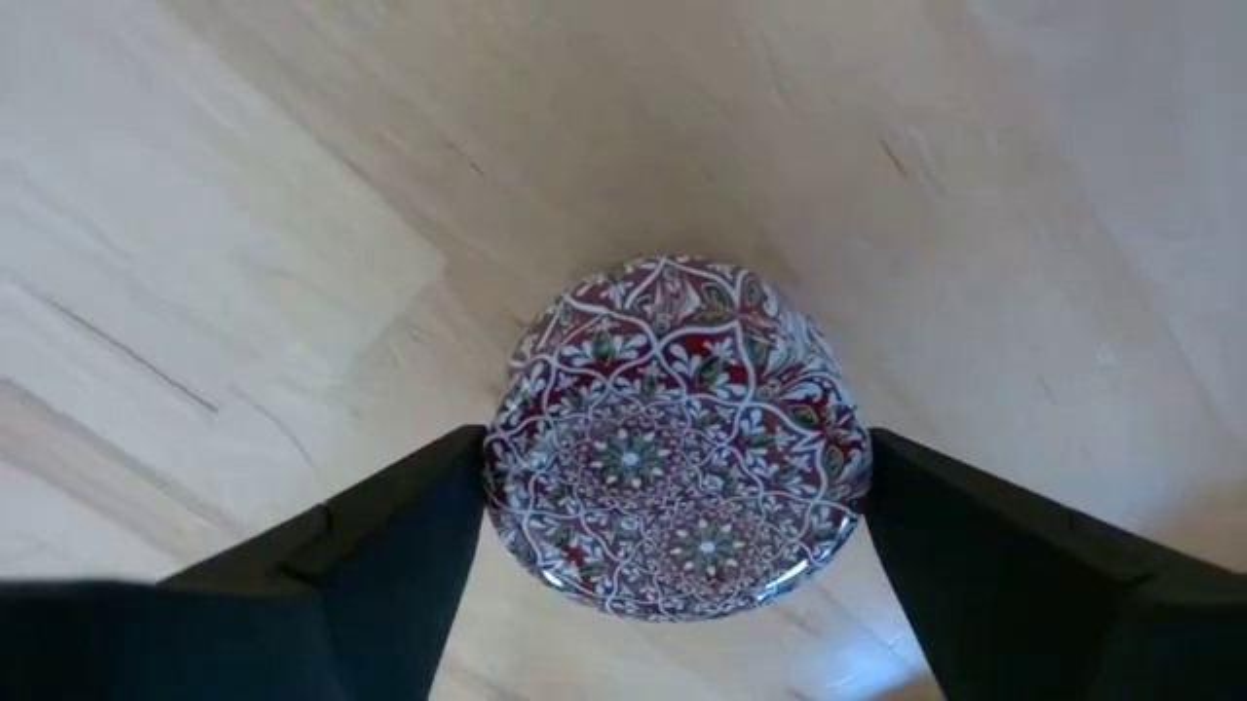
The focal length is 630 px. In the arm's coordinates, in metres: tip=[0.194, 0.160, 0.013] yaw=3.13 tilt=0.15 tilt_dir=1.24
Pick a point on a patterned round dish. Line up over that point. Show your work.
Patterned round dish: pixel (677, 439)
Going straight down, the gripper lands at: (681, 454)
Error right in the image: about -0.002 m
Error up in the image: about 0.012 m
Image right, in the arm's axes = (cos(yaw), sin(yaw)) = (cos(3.13), sin(3.13)) = (-1.000, 0.012)
Image up, in the arm's axes = (-sin(yaw), cos(yaw)) = (-0.012, -1.000)
Move = error right * image right + error up * image up = -0.002 * (-1.000, 0.012) + 0.012 * (-0.012, -1.000) = (0.002, -0.012) m
New position = tip + move = (0.194, 0.160) + (0.002, -0.012) = (0.196, 0.148) m
Distance to move = sqrt(0.002^2 + (-0.012)^2) = 0.012 m
Already lined up (within 0.02 m)? 0.012 < 0.02, so yes
